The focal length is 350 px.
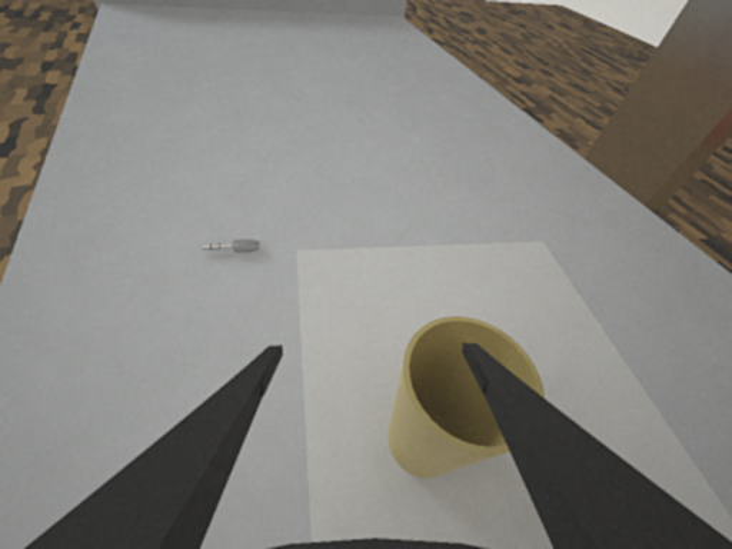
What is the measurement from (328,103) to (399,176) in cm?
21.8

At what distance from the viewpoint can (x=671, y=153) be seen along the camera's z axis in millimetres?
1455

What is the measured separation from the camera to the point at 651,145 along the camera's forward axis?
151.8cm

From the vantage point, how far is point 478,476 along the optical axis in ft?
0.772

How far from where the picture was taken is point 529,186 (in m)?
0.482

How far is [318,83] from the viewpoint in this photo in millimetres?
621

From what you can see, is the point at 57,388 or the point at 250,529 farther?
the point at 57,388

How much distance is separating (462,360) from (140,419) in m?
0.217

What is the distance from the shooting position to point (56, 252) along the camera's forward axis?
318 mm

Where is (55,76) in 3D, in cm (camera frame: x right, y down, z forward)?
(-164.2, -104.6, 184.0)

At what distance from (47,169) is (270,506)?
1.420 ft

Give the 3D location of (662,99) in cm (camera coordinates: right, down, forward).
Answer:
(123.2, -72.8, 144.7)

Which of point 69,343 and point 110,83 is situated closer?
point 69,343

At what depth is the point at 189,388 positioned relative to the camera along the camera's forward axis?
0.253 m

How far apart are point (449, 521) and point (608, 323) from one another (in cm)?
24.4

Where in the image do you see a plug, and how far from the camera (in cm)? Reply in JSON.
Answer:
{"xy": [236, 248], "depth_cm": 33.4}

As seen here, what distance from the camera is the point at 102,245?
0.329 m

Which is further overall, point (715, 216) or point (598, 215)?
point (715, 216)

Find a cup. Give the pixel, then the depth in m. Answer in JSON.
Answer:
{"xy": [451, 398], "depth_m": 0.236}
